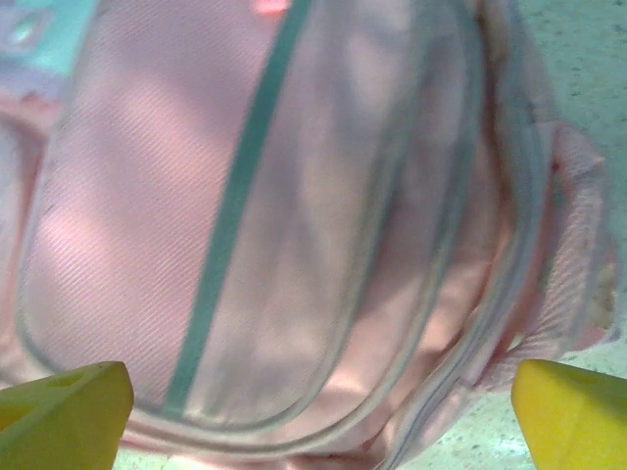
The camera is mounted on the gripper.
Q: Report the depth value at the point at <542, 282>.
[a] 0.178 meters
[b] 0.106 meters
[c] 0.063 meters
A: a
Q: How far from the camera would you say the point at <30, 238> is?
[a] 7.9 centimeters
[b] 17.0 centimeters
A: b
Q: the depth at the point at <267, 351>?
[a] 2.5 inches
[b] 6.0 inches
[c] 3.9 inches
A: b
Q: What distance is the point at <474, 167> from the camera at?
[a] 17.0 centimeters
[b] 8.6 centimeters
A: a
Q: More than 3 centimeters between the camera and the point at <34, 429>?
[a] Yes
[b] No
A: a
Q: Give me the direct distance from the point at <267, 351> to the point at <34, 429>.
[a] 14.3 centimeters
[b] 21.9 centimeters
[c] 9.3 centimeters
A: c
